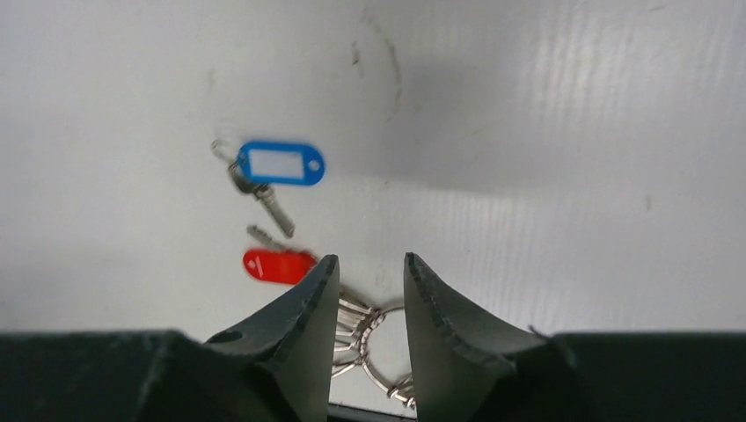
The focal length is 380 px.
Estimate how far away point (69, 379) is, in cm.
3.1
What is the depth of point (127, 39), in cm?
19.6
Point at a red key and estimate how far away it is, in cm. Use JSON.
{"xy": [283, 267], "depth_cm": 22.9}
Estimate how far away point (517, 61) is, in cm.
15.5
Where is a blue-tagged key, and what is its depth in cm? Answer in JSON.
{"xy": [283, 163], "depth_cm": 20.2}
